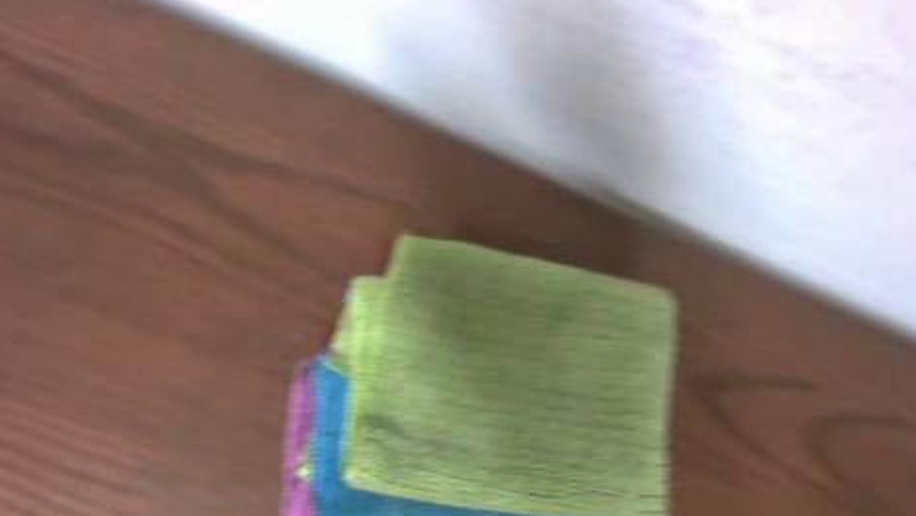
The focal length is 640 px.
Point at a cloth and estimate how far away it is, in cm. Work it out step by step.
Pixel: (508, 352)
Edge pixels: (347, 361), (667, 398)
Apparent size = √((667 − 347)² + (398 − 361)²) = 322 px
Actual size ≈ 15.6 cm
Distance from the camera = focal length × actual size ÷ apparent size = 640 × 15.6 ÷ 322 = 31.0 cm
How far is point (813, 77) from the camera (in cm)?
36.5
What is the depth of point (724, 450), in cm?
44.8
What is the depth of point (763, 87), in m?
0.38
